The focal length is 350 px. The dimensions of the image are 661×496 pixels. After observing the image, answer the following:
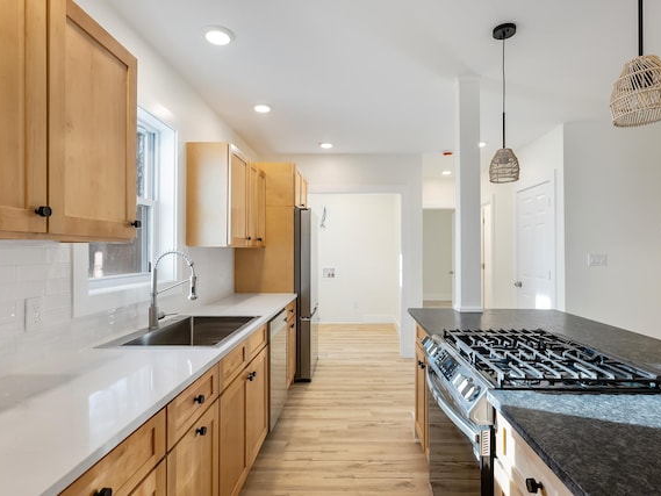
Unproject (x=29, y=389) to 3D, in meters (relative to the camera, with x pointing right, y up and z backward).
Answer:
(-0.94, -0.44, -1.12)

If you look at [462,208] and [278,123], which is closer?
[462,208]

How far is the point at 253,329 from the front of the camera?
6.63ft

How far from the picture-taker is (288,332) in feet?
10.2

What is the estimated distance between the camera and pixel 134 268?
2.15 meters

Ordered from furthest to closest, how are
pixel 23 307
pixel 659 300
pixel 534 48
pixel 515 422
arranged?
pixel 659 300, pixel 534 48, pixel 23 307, pixel 515 422

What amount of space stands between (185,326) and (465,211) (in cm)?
203

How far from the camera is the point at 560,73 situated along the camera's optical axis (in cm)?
242

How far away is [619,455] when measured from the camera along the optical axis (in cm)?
70

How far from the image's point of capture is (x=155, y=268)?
194 cm

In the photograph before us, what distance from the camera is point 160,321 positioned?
2124mm

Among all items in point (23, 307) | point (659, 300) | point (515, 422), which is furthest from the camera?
point (659, 300)

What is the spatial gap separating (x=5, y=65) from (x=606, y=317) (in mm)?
4388

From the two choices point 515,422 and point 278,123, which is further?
point 278,123

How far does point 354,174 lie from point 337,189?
11.7 inches

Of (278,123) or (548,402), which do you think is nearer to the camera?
(548,402)

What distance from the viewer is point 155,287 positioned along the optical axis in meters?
1.96

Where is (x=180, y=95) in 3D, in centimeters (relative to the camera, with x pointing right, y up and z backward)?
(-105, 107, -249)

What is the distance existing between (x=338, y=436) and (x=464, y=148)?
87.9 inches

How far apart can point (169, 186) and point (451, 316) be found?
2.06 metres

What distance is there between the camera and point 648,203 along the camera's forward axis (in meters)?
3.32

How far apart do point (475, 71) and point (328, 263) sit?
4208 millimetres

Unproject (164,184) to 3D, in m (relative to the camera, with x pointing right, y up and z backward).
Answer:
(-1.11, 0.43, -2.38)
